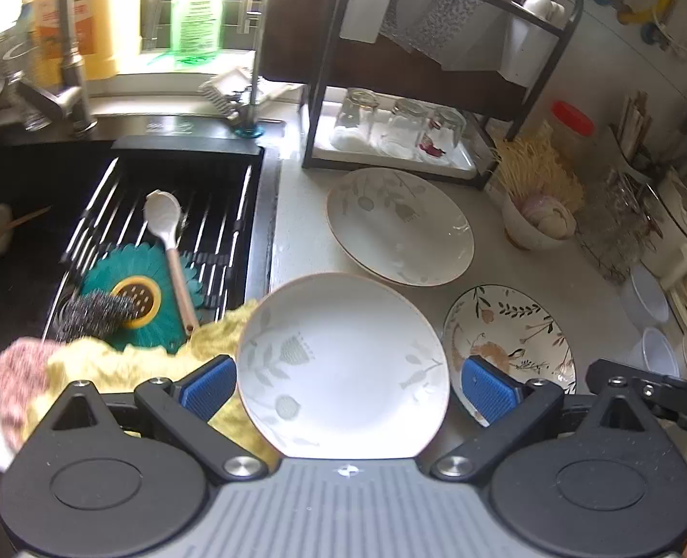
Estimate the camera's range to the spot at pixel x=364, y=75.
About 45.4 centimeters

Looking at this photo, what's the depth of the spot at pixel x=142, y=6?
About 44.6 centimeters

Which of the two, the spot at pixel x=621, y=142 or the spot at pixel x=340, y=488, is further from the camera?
The spot at pixel x=621, y=142

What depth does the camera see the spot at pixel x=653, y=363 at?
About 43.0 centimeters

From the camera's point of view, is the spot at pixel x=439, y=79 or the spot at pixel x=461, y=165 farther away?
The spot at pixel x=461, y=165

